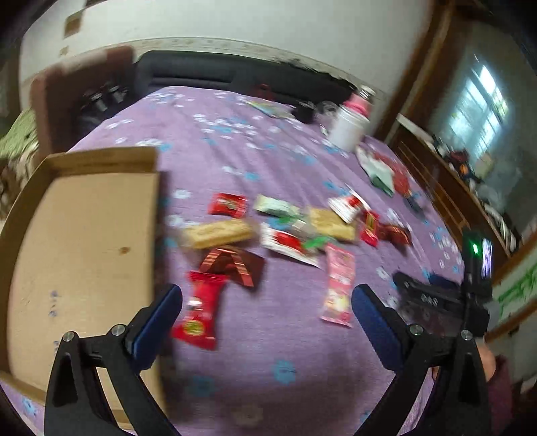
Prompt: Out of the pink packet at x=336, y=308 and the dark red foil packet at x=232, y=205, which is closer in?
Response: The pink packet.

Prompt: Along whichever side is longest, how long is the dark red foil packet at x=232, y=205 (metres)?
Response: 0.044 m.

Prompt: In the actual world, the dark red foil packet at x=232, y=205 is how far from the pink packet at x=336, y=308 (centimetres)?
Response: 16.4 cm.

